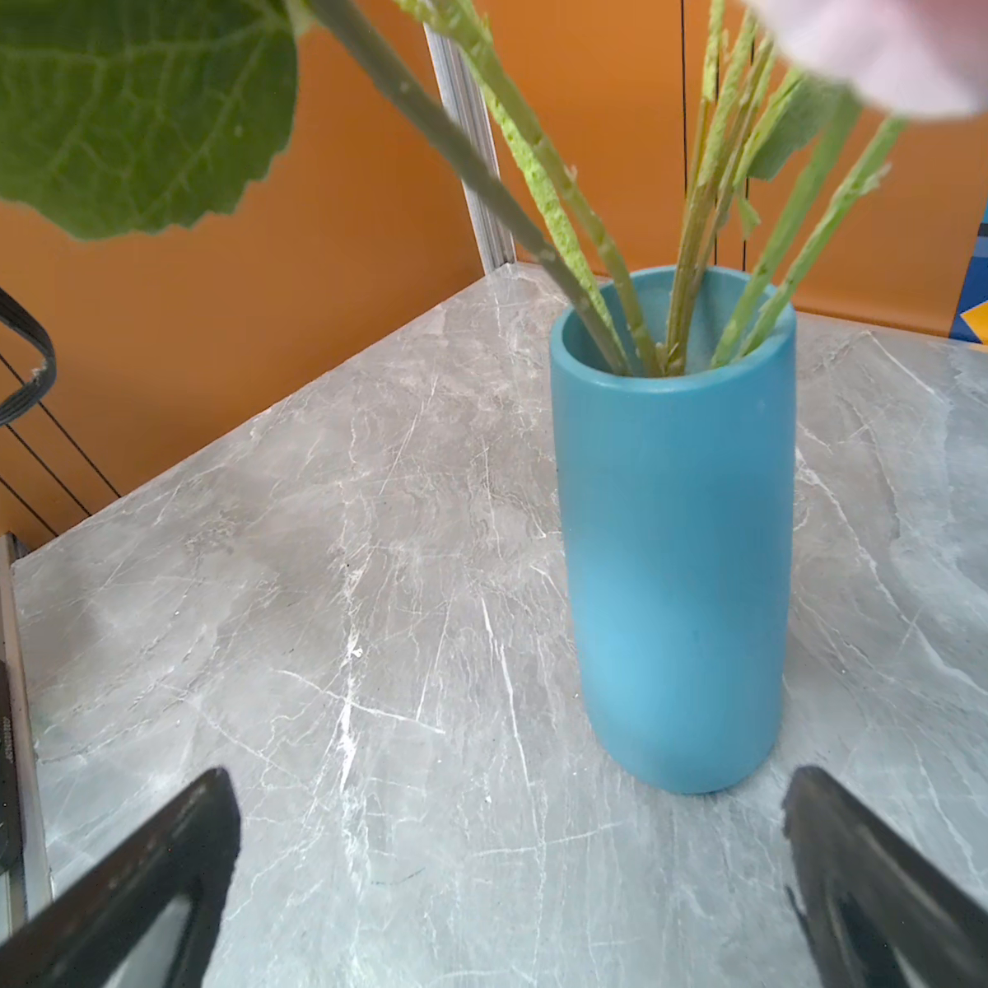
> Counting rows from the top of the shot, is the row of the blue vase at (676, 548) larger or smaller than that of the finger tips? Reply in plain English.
The row number is smaller for the blue vase at (676, 548).
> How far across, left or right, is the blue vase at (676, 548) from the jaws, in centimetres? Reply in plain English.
To line the gripper up with the blue vase at (676, 548), it needs to move 5.3 cm right.
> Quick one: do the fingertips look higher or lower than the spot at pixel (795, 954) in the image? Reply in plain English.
The fingertips are higher in the image.
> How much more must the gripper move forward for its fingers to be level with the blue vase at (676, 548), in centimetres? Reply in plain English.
Along where the gripper points, the separation between its tips and the blue vase at (676, 548) is 8.2 cm.
